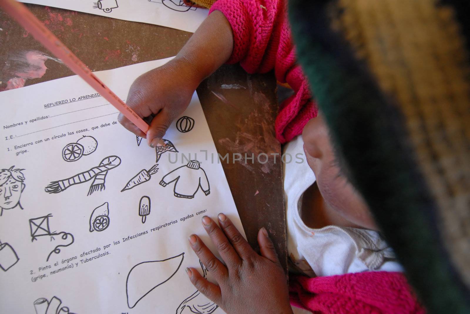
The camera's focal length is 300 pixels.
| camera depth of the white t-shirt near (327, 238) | 27.5 centimeters |
